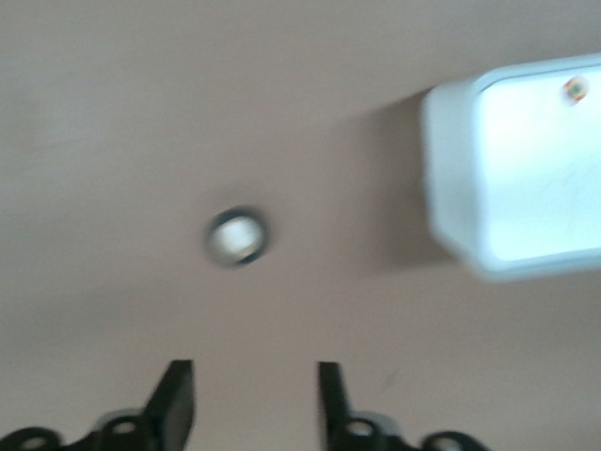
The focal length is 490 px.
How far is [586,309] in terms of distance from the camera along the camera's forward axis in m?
0.509

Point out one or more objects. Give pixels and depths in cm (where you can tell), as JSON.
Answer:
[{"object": "bin", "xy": [563, 161], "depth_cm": 35.2}, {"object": "ring", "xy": [237, 236]}]

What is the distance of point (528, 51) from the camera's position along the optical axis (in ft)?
1.463

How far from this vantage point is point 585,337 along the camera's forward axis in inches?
20.33

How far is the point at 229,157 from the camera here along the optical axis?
452 millimetres

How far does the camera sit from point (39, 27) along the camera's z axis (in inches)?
16.35

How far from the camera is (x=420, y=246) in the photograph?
19.00 inches

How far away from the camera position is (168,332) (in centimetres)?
49.1

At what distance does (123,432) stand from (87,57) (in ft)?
1.297

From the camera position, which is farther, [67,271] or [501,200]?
[67,271]

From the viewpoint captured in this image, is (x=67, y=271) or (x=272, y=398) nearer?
(x=67, y=271)

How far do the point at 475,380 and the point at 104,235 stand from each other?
40.7cm

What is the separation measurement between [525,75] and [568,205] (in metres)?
0.099

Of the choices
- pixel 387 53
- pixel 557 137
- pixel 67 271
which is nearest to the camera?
pixel 557 137

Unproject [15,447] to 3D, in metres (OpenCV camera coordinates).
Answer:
(-0.062, 0.048, 0.104)

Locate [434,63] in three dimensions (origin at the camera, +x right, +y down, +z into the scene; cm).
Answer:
(12.0, -14.5, 44.3)

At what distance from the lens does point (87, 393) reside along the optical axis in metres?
0.503

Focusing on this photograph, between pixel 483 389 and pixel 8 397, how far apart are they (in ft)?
1.644
